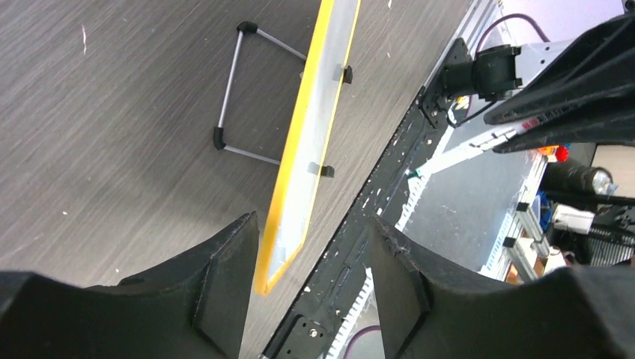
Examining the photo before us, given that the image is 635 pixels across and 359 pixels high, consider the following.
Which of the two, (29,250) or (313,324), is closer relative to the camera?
(29,250)

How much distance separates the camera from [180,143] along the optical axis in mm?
349

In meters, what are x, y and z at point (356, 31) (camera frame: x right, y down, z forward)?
(0.060, -0.229, 0.491)

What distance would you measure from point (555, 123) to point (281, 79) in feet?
1.046

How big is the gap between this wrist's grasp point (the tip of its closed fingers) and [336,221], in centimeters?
34.7

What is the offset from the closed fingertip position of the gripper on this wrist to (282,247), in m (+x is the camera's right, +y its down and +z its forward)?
(-0.018, 0.022, 0.045)

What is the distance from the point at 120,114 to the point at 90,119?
0.083 ft

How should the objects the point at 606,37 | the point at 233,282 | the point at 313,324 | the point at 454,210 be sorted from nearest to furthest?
the point at 233,282
the point at 606,37
the point at 313,324
the point at 454,210

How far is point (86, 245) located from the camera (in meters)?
0.304

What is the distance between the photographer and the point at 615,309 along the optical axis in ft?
0.102

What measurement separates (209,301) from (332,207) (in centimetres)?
40.8

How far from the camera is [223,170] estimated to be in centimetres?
38.1

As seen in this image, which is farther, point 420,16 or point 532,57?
point 420,16

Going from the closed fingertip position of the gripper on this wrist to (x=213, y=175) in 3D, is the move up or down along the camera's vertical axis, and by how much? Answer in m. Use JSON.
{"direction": "up", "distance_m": 0.025}

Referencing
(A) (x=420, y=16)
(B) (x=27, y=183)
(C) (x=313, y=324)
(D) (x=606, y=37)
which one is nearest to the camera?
(D) (x=606, y=37)

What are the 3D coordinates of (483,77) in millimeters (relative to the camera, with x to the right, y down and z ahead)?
(284, -178, 548)

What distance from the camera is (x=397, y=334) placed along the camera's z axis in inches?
3.75

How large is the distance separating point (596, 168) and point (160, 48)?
3.559 metres

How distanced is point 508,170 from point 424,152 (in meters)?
0.366

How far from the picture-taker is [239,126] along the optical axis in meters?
0.389

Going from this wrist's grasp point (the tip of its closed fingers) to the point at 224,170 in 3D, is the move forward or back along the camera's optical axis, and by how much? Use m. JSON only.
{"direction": "forward", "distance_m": 0.231}

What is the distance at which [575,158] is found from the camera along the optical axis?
10.676ft

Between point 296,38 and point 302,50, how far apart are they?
0.017m

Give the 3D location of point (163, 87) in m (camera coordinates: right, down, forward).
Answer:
(-0.160, -0.098, 0.336)

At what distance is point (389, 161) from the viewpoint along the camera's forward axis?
1.828 ft

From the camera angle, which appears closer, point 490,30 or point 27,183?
point 27,183

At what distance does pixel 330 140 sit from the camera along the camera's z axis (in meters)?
0.478
